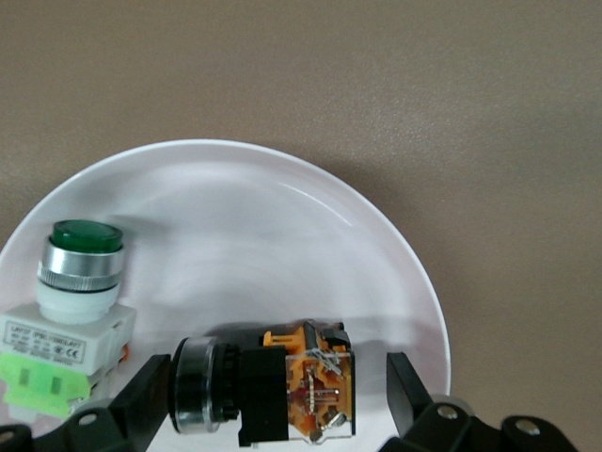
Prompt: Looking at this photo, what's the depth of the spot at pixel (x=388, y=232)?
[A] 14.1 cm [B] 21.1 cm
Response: A

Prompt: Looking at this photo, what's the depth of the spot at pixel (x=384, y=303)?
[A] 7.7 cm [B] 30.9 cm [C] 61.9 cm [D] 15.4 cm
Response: D

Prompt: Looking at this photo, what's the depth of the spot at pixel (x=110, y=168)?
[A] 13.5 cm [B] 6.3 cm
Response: A

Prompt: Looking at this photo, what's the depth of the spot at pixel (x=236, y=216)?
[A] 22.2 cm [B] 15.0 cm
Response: B

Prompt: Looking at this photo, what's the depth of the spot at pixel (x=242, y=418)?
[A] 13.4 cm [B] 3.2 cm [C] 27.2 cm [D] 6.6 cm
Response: A

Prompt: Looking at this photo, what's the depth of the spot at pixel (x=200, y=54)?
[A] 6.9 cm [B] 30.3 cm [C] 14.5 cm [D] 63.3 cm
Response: C

